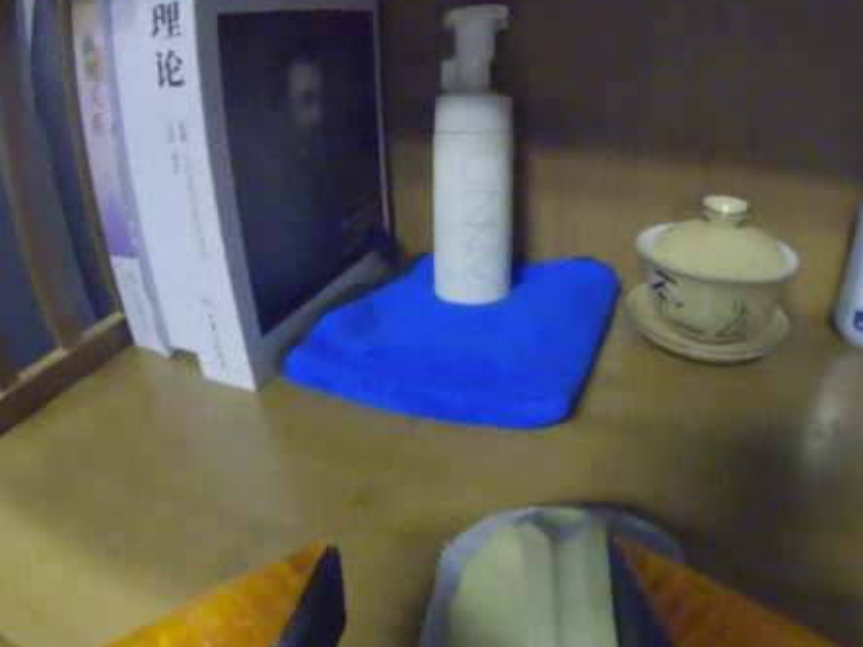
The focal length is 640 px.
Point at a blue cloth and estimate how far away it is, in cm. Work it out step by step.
Pixel: (479, 364)
Endpoints: (306, 337), (600, 344)
Span in pixels = sqrt((600 - 306)**2 + (344 - 337)**2) = 294 px
Physical span ~ 14.2 cm
Distance = focal length * physical span / span in pixels = 640 * 14.2 / 294 = 30.9 cm
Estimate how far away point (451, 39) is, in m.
0.336
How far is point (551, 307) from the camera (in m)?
0.331
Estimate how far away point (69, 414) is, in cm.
26.7
